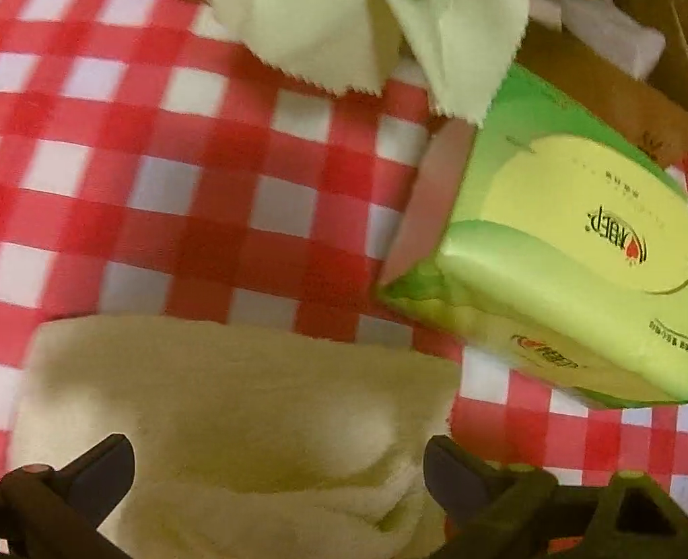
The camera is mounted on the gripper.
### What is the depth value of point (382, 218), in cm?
~23.6 centimetres

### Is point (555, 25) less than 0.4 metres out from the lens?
Yes

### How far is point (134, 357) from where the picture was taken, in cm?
~18.1 centimetres

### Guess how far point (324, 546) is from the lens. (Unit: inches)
~5.9 inches

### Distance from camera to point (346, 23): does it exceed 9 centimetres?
Yes

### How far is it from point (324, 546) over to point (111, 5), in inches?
~11.5 inches

